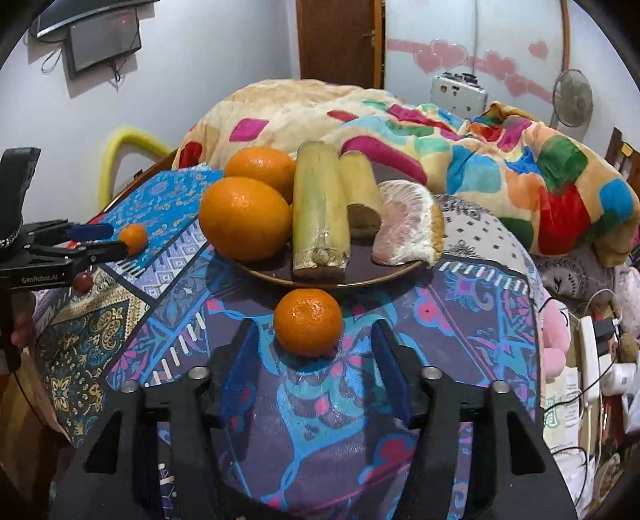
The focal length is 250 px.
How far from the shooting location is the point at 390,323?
0.14m

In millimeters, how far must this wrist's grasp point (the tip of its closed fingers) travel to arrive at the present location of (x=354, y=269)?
50

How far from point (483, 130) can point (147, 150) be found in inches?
63.39

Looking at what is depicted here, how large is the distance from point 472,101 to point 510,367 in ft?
5.37

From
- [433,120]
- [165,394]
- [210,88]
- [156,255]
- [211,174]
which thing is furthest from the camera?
[210,88]

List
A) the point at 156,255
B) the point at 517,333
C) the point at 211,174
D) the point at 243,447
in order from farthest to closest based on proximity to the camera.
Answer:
the point at 211,174
the point at 156,255
the point at 517,333
the point at 243,447

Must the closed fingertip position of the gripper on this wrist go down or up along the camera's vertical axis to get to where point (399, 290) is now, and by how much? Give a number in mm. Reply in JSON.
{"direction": "up", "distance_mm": 20}

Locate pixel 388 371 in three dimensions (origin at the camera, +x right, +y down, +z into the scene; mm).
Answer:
(30, 42, 88)

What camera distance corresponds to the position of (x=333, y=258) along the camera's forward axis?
0.407 feet

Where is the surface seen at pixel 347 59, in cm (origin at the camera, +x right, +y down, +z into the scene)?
(33.9, -205.8, 181.1)

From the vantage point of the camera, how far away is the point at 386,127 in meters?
0.46

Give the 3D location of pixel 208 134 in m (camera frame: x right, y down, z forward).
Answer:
(-0.294, -0.367, 0.580)

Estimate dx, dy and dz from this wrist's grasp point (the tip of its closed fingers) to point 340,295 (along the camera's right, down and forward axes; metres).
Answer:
(0.017, -0.017, 0.028)

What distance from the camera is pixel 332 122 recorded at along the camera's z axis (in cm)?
48.4

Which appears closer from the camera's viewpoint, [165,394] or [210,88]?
[165,394]

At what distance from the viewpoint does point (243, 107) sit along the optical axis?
0.57m

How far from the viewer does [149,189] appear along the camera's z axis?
0.31 m

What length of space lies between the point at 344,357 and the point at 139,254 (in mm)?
212

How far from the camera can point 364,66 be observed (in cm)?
180.4

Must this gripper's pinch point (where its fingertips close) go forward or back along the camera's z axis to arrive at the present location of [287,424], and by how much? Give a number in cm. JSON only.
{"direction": "back", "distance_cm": 2.4}

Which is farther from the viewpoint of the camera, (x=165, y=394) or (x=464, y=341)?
(x=464, y=341)

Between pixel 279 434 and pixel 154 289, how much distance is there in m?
0.15

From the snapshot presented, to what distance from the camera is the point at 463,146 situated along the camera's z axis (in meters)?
0.41

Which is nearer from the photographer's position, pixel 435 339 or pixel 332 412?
pixel 332 412

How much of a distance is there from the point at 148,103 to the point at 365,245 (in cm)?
146.6

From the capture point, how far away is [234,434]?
100mm

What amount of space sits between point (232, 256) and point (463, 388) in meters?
0.14
